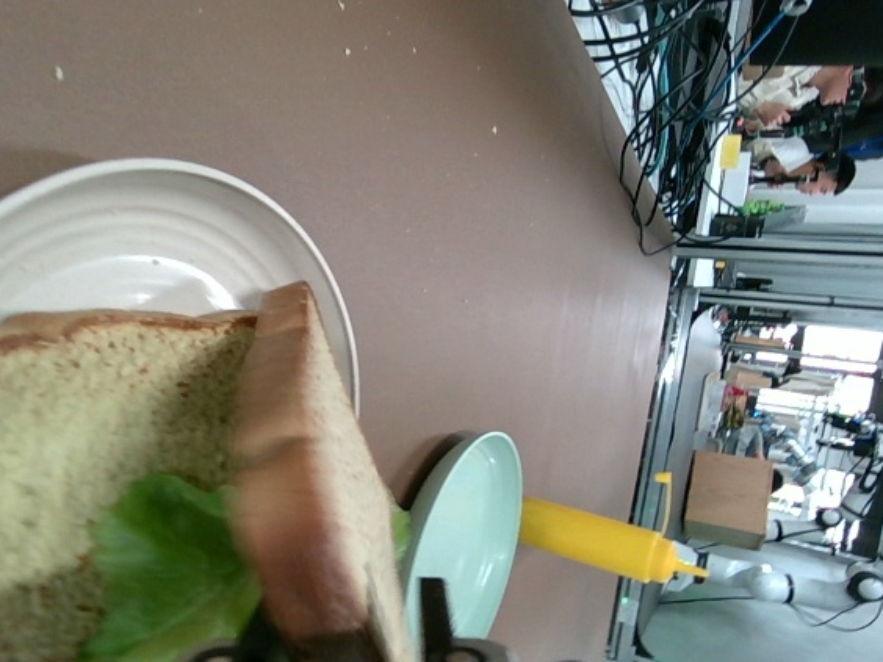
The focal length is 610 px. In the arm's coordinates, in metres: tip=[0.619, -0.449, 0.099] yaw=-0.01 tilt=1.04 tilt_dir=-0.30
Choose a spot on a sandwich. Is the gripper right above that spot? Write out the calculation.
Sandwich: at (33, 421)
Spot straight below the gripper: (186, 538)
Error right in the image ≈ -0.034 m
Error up in the image ≈ 0.052 m
Image right, in the arm's axes = (cos(yaw), sin(yaw)) = (cos(-0.01), sin(-0.01)) = (1.000, -0.010)
Image up, in the arm's axes = (-sin(yaw), cos(yaw)) = (0.010, 1.000)
Move = error right * image right + error up * image up = -0.034 * (1.000, -0.010) + 0.052 * (0.010, 1.000) = (-0.033, 0.052) m
Target = tip + move = (0.619, -0.449) + (-0.033, 0.052) = (0.586, -0.397) m
Length of the move = sqrt((-0.033)^2 + 0.052^2) = 0.062 m
Lined up (within 0.02 m)? 0.062 >= 0.02, so no
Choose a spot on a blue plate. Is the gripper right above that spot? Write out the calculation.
Blue plate: at (468, 504)
Spot straight below the gripper: (186, 538)
Error right in the image ≈ 0.282 m
Error up in the image ≈ -0.139 m (measured in the arm's xy plane; from this camera angle, the point appears above the landing spot)
Image right, in the arm's axes = (cos(yaw), sin(yaw)) = (cos(-0.01), sin(-0.01)) = (1.000, -0.010)
Image up, in the arm's axes = (-sin(yaw), cos(yaw)) = (0.010, 1.000)
Move = error right * image right + error up * image up = 0.282 * (1.000, -0.010) + (-0.139) * (0.010, 1.000) = (0.281, -0.142) m
Target = tip + move = (0.619, -0.449) + (0.281, -0.142) = (0.900, -0.591) m
Length of the move = sqrt(0.281^2 + (-0.142)^2) = 0.315 m
Lined up (within 0.02 m)? 0.315 >= 0.02, so no
